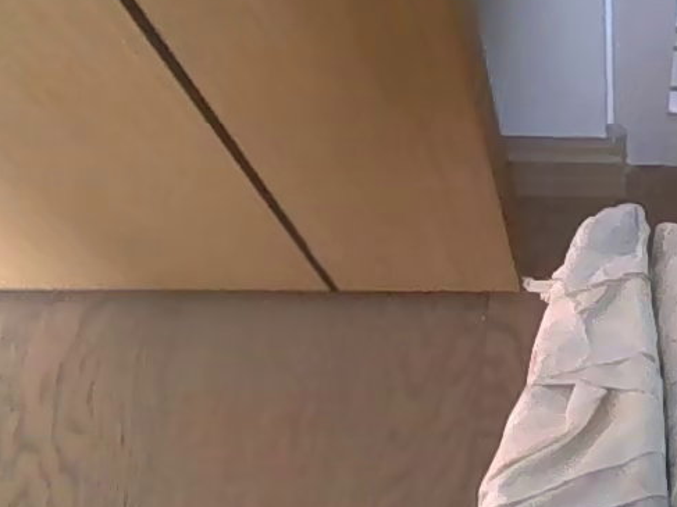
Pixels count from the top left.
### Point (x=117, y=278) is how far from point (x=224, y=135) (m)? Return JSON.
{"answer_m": 0.265}

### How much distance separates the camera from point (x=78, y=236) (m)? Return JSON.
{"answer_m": 0.727}

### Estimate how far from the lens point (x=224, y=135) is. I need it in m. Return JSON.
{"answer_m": 0.568}

